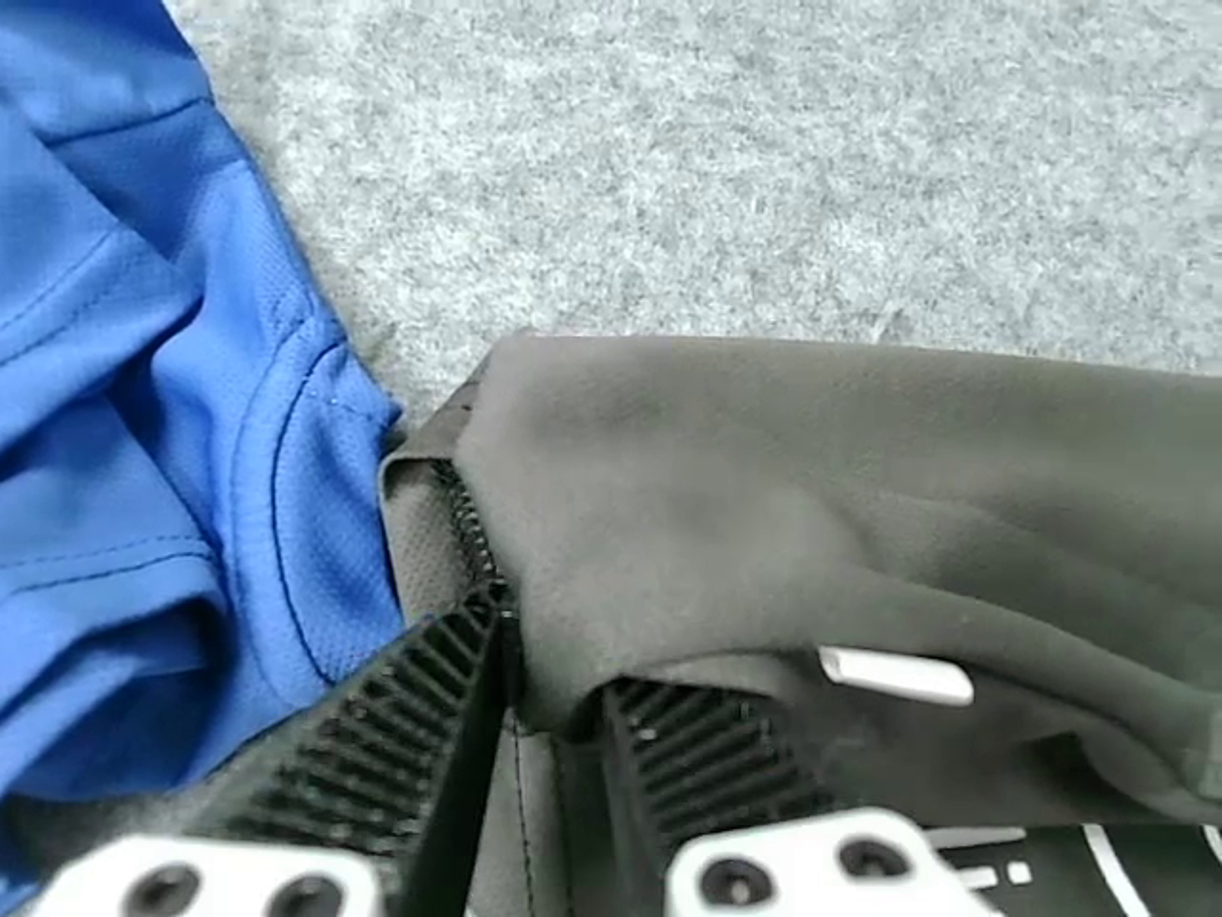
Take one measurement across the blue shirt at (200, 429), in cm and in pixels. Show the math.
Physical size ≈ 13.6 cm
Edges: (200, 67), (200, 774)
Size in the image = 774 - 67 = 707 px
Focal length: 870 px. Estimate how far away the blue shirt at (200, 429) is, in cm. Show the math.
Depth = focal length · physical size / size in the image = 870 · 13.6 / 707 = 16.7 cm
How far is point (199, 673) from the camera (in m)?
0.137
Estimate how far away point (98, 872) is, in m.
0.070
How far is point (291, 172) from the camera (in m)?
0.190
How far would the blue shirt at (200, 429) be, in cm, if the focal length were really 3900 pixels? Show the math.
Depth = focal length · physical size / size in the image = 3900 · 13.6 / 707 = 75.0 cm
